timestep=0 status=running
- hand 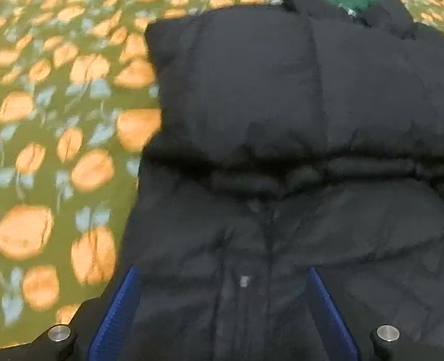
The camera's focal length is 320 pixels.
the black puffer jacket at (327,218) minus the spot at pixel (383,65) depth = -1.5 in
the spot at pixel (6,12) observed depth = 16.1 in
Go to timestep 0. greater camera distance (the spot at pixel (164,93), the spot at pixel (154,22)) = The spot at pixel (154,22)
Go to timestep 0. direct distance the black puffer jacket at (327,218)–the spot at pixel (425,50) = 9.9 in
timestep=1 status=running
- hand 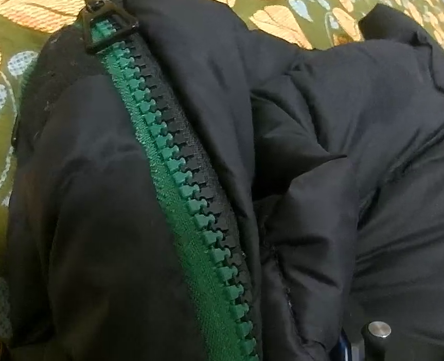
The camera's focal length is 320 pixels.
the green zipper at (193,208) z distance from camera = 2.4 in
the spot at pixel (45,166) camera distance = 2.4 in
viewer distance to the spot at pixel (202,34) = 3.2 in
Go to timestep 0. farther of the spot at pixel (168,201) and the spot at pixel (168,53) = The spot at pixel (168,53)
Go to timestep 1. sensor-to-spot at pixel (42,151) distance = 2.4 in
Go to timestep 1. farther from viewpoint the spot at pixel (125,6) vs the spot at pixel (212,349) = The spot at pixel (125,6)
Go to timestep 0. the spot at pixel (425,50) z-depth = 11.2 in
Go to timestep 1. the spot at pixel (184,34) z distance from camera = 3.0 in
